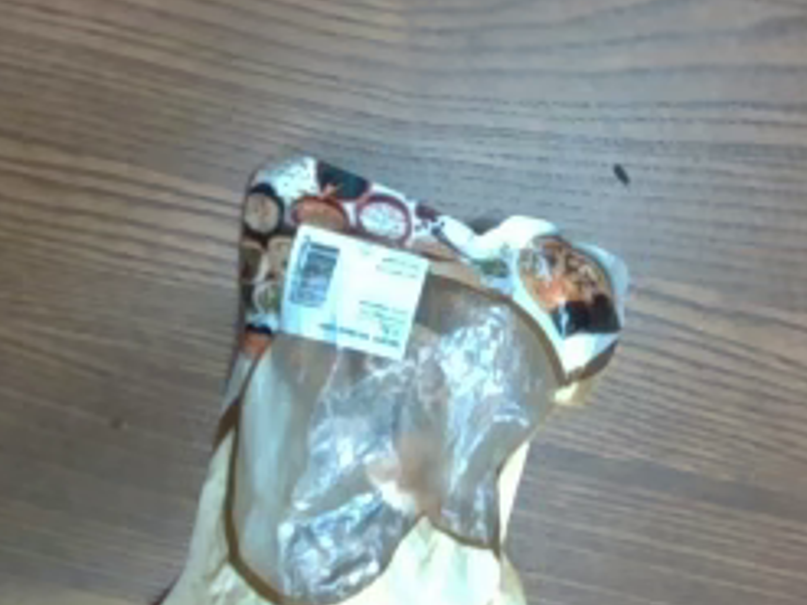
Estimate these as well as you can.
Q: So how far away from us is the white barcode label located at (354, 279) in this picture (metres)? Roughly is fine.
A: I'd say 0.38 m.
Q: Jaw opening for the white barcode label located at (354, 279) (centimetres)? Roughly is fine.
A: I'd put it at 5 cm.
